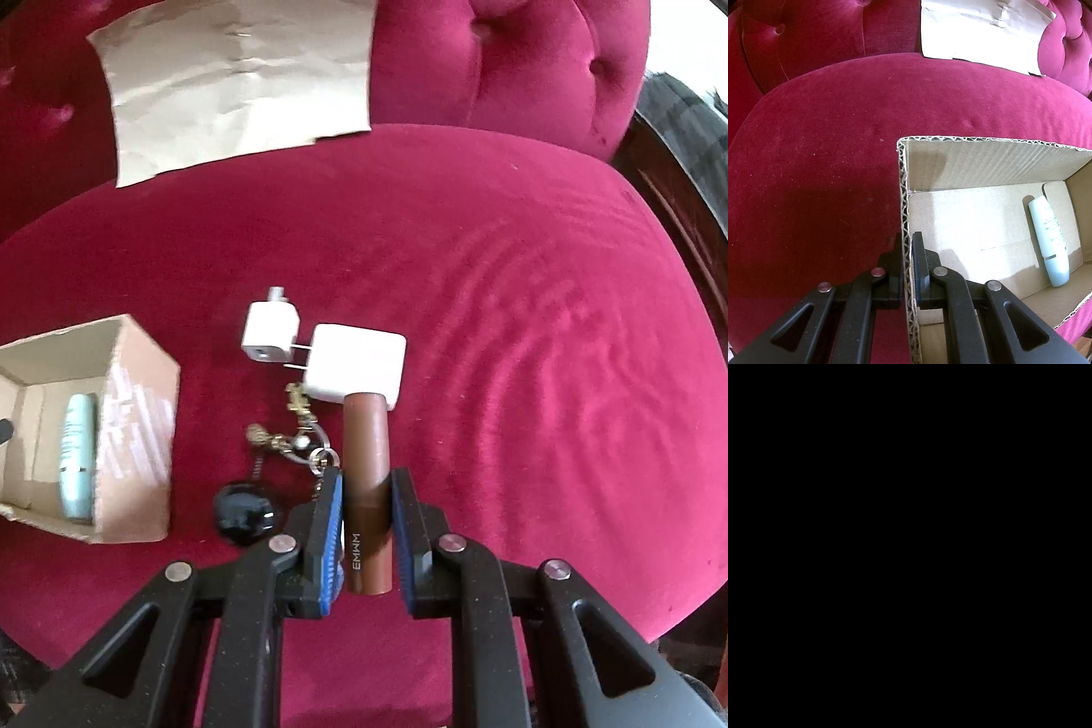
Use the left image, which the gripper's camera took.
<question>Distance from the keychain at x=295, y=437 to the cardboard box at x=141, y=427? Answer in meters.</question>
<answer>around 0.088 meters</answer>
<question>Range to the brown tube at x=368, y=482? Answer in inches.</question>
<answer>around 4.3 inches</answer>
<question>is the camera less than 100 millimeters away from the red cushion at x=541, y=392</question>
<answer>no</answer>
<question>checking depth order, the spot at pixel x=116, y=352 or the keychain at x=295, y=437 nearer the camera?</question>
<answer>the spot at pixel x=116, y=352</answer>
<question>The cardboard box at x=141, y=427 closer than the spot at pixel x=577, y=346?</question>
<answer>yes</answer>
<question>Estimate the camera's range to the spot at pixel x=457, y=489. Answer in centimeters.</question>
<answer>around 18.7 centimeters</answer>
